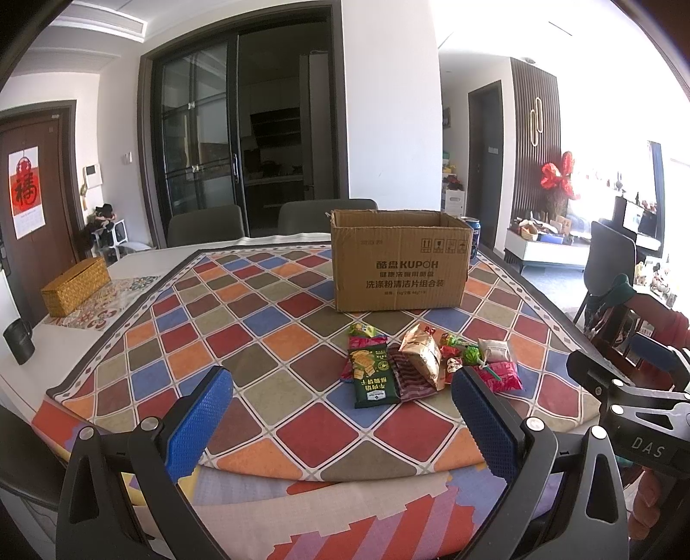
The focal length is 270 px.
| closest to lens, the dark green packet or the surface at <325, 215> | dark green packet |
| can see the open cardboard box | Y |
